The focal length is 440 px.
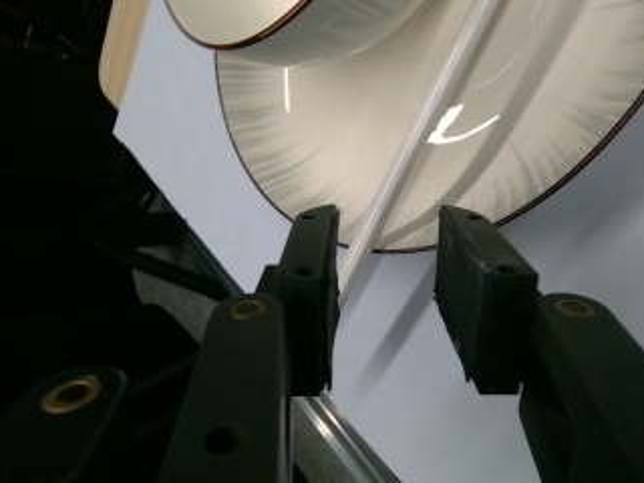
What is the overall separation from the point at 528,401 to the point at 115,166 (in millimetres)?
1407

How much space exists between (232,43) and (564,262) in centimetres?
12.2

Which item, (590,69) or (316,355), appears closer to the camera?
(316,355)

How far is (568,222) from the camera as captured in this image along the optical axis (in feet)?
0.435

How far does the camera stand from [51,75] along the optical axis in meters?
1.234

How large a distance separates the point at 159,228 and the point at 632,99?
4.613 ft

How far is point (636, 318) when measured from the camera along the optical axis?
4.78 inches

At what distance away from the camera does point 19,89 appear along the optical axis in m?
1.183

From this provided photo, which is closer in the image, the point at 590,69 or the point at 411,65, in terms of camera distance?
the point at 590,69

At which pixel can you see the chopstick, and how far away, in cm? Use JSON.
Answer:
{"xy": [421, 125], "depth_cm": 16.1}

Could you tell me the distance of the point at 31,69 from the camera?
1208mm

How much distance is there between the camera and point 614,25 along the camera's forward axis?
0.116 m

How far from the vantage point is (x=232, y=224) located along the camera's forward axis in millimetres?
249

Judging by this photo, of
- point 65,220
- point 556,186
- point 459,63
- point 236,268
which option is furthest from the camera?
point 65,220

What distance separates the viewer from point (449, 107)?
0.511ft

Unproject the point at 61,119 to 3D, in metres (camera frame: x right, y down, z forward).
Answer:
(-0.697, -0.328, 1.232)

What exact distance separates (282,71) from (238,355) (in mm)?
169

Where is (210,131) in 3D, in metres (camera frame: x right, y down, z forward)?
(-0.064, -0.064, 0.259)
